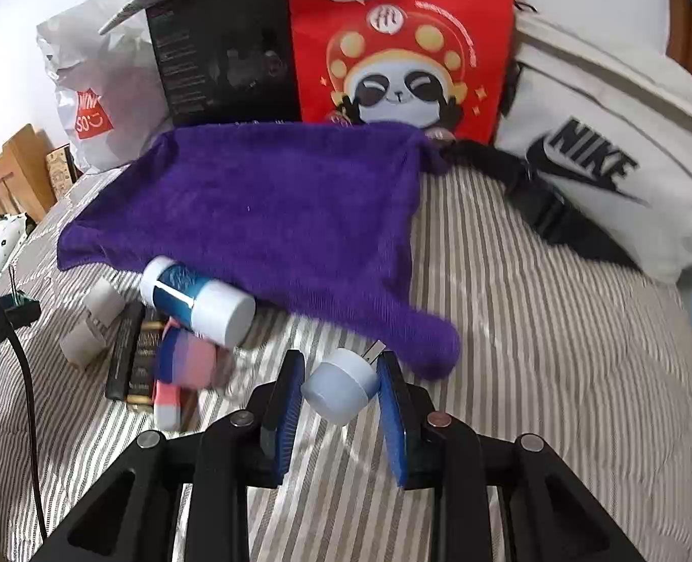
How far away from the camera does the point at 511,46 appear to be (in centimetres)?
22.0

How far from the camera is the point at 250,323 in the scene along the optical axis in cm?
19.4

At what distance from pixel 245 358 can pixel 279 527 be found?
0.10 metres

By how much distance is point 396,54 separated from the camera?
253 mm

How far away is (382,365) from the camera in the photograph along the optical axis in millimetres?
111

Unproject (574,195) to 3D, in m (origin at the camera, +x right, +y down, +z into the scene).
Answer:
(0.227, -0.085, 0.239)

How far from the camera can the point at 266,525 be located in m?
0.12

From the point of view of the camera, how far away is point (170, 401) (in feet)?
0.49

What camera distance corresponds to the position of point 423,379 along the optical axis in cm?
16.6

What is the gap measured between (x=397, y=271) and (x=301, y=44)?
10.88 inches

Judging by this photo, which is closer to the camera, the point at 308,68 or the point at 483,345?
the point at 483,345

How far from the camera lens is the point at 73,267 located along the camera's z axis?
0.809 feet

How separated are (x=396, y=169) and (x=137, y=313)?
25.7 centimetres

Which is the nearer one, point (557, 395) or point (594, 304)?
point (557, 395)

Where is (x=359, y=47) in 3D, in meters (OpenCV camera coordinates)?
(0.015, -0.241, 0.256)

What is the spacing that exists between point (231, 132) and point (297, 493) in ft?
1.22

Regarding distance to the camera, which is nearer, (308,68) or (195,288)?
(195,288)

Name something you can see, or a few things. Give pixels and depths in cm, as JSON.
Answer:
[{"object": "purple towel", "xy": [284, 211], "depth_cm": 26.3}, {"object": "small white cap", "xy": [340, 385], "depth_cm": 10.4}, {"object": "striped bedspread", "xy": [536, 368], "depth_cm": 16.8}]
